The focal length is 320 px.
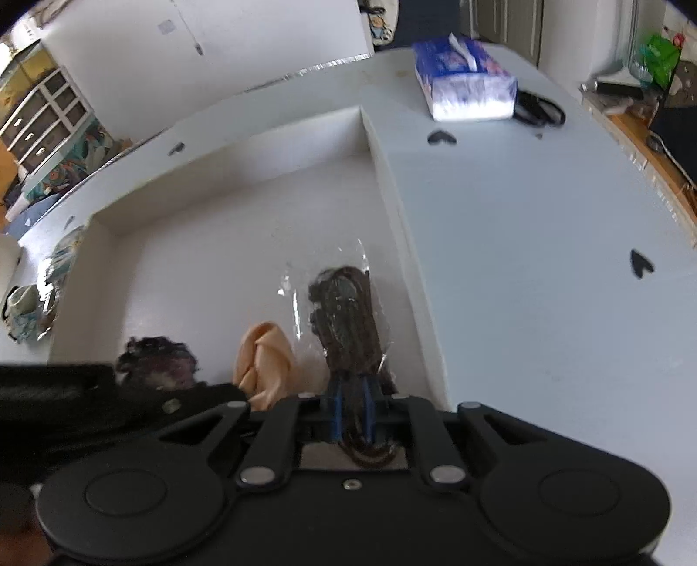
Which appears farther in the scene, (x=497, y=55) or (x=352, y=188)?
(x=497, y=55)

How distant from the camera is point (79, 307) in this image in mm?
238

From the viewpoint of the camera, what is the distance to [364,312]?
154mm

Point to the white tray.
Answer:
(384, 183)

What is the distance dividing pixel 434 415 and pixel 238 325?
170 millimetres

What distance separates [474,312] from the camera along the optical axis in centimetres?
19.1

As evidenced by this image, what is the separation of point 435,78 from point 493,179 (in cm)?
11.0

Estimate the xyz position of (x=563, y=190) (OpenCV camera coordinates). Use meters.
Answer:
(0.173, -0.094, 0.218)

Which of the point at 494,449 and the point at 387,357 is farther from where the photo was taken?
the point at 387,357

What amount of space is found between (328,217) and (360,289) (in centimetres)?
10.6

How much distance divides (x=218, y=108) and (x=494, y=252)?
44.2cm

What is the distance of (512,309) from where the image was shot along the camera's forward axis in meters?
0.187

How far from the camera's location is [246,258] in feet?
0.797

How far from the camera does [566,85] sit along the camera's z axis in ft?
3.725

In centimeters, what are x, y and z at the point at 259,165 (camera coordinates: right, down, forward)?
(-8.8, -12.5, 26.7)

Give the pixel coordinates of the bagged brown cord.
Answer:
(349, 314)

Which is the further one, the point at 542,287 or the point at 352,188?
the point at 352,188

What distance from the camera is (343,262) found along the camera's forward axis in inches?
8.82

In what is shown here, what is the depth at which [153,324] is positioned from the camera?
0.773ft
